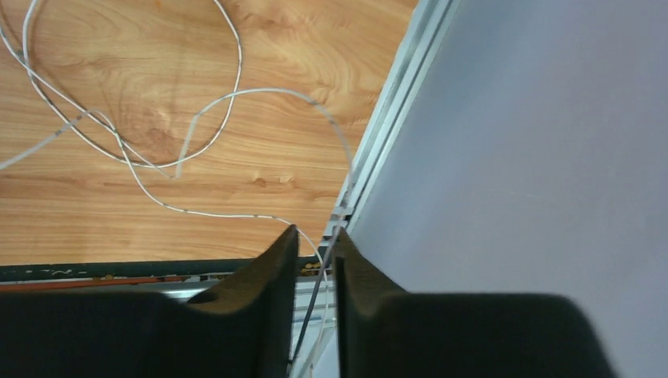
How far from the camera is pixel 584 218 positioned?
225mm

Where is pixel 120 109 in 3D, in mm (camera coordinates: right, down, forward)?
(-132, -49, 210)

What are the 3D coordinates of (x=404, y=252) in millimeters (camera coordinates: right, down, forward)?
(74, 67, 366)

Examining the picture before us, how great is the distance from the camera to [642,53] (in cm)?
20.5

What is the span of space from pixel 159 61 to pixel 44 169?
0.10 metres

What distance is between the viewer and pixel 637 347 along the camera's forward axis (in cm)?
19.9

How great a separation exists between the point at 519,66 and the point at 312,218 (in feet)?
0.71

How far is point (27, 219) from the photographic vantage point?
224 millimetres

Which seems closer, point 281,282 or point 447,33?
point 281,282

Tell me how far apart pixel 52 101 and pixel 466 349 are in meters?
0.25

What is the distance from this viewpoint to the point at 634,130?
0.675ft

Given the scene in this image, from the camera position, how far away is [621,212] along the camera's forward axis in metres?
0.21

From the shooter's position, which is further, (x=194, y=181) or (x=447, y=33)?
(x=447, y=33)

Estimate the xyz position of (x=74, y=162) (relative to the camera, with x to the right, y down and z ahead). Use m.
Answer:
(-0.166, -0.017, 0.216)

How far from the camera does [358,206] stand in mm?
388

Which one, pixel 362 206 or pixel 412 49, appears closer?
pixel 412 49

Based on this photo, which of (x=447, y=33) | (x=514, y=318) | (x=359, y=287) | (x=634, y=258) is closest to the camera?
(x=514, y=318)

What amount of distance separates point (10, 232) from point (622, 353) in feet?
1.29

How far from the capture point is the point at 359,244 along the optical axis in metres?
0.43

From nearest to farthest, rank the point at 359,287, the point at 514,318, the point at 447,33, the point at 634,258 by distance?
1. the point at 514,318
2. the point at 359,287
3. the point at 634,258
4. the point at 447,33

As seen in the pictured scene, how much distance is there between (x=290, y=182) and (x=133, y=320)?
10.41 inches

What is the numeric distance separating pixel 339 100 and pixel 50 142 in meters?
0.19

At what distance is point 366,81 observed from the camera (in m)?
0.27
